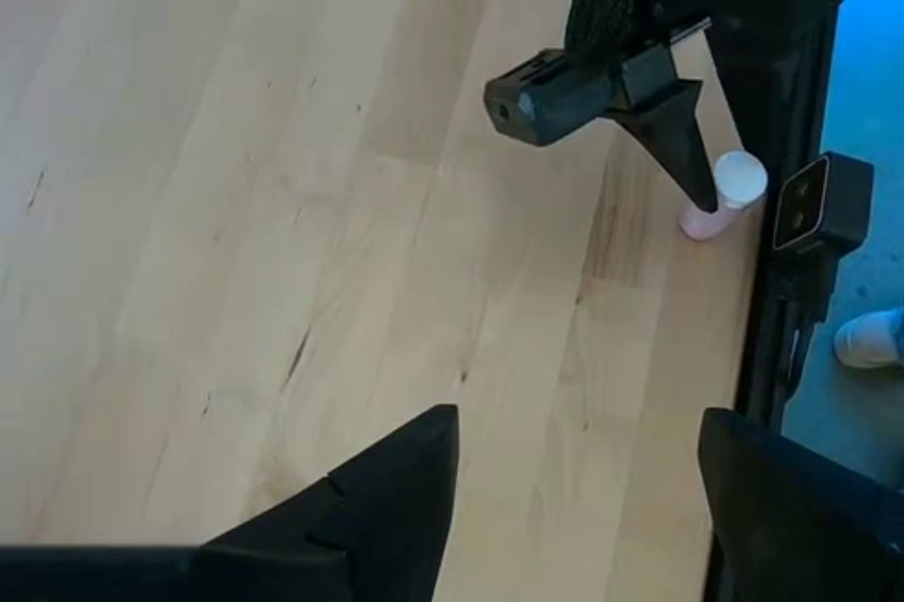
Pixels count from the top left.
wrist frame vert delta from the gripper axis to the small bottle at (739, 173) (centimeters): 3.2 up
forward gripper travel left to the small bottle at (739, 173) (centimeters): 19.7
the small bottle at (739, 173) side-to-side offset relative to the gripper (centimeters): 9.0 right
